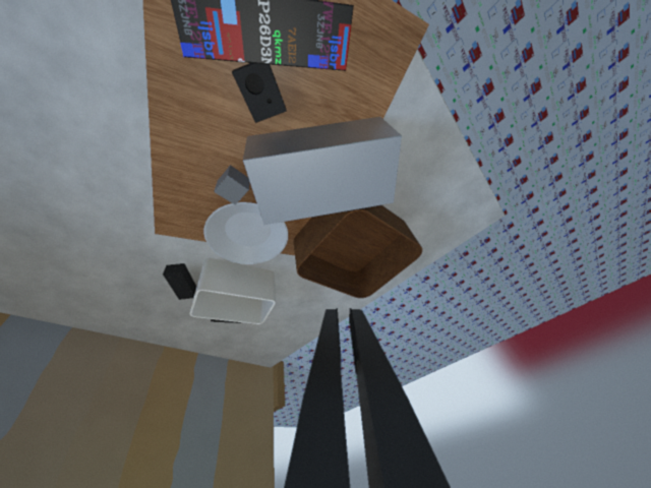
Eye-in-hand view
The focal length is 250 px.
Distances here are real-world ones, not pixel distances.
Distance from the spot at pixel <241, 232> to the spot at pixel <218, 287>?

12 cm

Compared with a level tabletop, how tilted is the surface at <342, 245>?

0 deg

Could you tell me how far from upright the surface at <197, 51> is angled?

89 deg

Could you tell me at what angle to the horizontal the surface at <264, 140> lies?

90 deg

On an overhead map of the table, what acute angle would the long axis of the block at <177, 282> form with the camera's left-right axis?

89 deg

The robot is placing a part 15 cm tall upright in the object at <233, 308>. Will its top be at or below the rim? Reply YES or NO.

NO

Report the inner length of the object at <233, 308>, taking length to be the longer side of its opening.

15 cm

